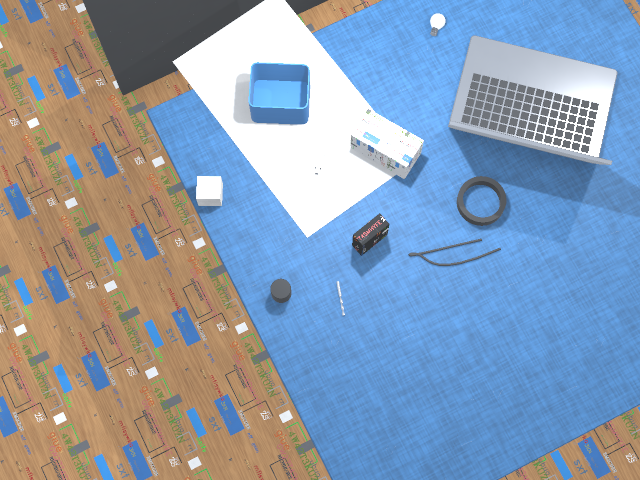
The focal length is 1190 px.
The scene depth at the box located at (370, 234) is 7.5 feet.
The cylinder located at (281, 290) sits 7.5 feet from the camera.
The depth of point (520, 121) is 7.9 feet.
The distance between the lens and the laptop located at (534, 99) is 8.0 feet.
Of point (196, 393) and point (487, 56), the more distant from the viewpoint is point (196, 393).
A straight line from the box located at (370, 234) to point (558, 129) would be 1.5 feet long.
